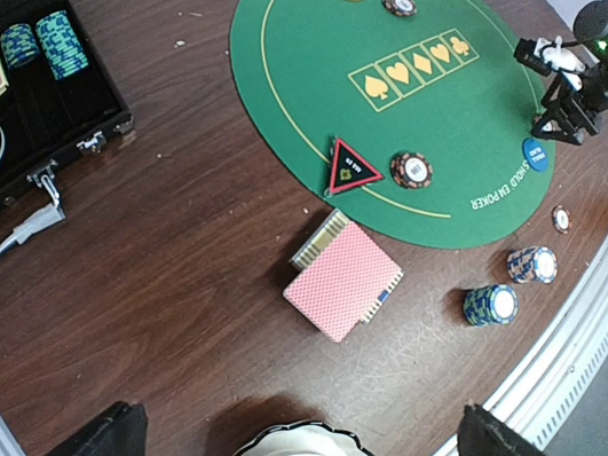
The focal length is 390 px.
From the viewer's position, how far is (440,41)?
18.73 inches

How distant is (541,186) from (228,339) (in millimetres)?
442

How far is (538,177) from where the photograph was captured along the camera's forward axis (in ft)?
1.512

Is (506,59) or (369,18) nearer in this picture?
(369,18)

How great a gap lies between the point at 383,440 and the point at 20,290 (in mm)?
379

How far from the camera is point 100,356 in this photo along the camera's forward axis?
0.296m

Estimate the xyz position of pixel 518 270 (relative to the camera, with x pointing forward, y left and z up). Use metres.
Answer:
(0.398, -0.248, -0.049)

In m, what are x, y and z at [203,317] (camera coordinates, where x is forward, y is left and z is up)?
(0.327, 0.089, -0.080)

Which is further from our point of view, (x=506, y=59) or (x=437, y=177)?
(x=506, y=59)

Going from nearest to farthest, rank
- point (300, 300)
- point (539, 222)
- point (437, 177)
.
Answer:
point (300, 300)
point (437, 177)
point (539, 222)

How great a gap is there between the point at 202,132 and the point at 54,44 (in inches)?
7.64

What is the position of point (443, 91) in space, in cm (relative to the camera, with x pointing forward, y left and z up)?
(45.2, -18.0, 17.5)

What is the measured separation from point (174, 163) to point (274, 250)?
0.127m

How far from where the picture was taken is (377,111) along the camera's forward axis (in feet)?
1.368

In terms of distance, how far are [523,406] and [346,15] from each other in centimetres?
53.5

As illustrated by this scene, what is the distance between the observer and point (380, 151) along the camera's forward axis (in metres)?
0.405

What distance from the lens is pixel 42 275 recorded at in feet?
0.979

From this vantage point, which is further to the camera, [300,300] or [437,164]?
[437,164]

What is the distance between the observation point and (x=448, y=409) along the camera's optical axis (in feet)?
1.175

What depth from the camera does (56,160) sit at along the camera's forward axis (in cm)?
30.2

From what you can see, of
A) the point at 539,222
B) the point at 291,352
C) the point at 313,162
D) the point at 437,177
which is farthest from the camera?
the point at 539,222

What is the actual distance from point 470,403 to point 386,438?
10.5 centimetres

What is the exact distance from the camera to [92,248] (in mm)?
316
